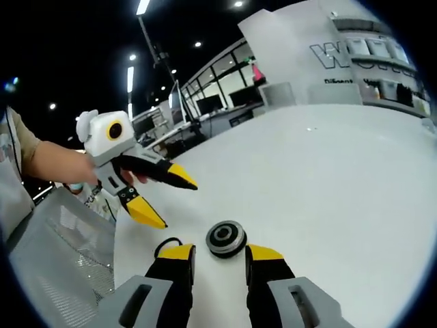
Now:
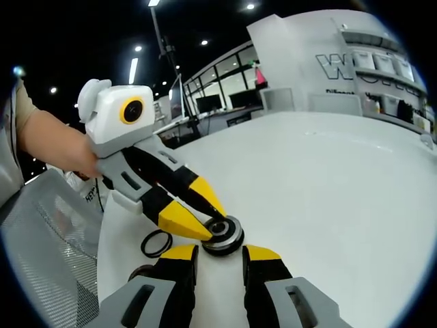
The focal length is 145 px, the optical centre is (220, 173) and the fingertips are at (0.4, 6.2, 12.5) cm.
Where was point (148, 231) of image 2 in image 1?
[160, 239]
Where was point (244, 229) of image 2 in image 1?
[246, 232]
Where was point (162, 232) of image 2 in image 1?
[175, 240]
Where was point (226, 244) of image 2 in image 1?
[230, 247]
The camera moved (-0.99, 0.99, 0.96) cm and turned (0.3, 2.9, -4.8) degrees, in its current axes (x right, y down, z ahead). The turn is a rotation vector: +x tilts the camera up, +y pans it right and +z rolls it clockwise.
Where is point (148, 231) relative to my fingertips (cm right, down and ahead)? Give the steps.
Match in image 1: (160, 239)
Lens distortion: too large to triangulate
Depth by eye: about 17.4 cm
Right of the camera: about -10.1 cm
Down from the camera: about 8.2 cm
From the fingertips = (right, down, depth) - fingertips = (-10.1, 8.2, 17.4) - (0.4, 6.2, 12.5) = (-10.5, 2.0, 4.9) cm
If I closed now, would that point be between the fingertips? no
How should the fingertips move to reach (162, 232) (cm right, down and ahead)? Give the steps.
Match in image 1: (175, 240)
Lens distortion: too large to triangulate
Depth by eye: about 16.7 cm
Right of the camera: about -7.5 cm
Down from the camera: about 7.8 cm
From the fingertips = (right, down, depth) - fingertips = (-7.5, 7.8, 16.7) - (0.4, 6.2, 12.5) = (-7.9, 1.6, 4.2) cm
If I closed now, would that point be between the fingertips? no
